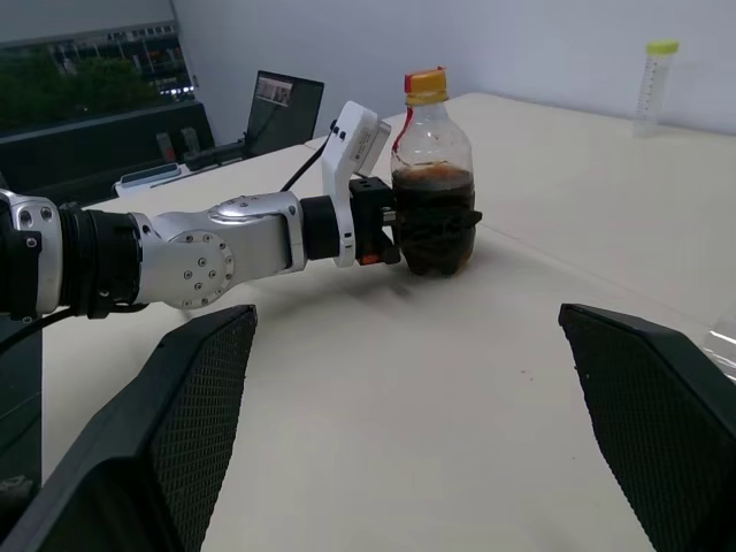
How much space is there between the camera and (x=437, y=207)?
339 mm

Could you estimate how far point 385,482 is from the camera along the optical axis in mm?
234

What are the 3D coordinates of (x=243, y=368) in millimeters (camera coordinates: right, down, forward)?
(-25, 19, 94)

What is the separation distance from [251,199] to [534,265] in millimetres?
232

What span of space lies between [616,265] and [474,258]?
112 millimetres

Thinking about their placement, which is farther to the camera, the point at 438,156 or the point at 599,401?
the point at 438,156

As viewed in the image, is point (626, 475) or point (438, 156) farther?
point (438, 156)

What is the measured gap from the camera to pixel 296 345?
327 mm

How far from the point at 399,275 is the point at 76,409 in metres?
0.254

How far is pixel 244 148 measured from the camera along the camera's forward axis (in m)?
1.113

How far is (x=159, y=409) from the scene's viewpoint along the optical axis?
0.198 ft

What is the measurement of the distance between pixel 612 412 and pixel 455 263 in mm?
289

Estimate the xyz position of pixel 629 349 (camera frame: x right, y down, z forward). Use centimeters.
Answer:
(4.6, 1.3, 7.6)

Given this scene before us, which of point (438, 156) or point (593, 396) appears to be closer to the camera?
point (593, 396)

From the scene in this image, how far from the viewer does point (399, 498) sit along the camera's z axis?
22.6 cm

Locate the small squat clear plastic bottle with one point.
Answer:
[435,184]

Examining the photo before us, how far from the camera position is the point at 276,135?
3.280 feet

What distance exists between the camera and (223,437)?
0.080 m
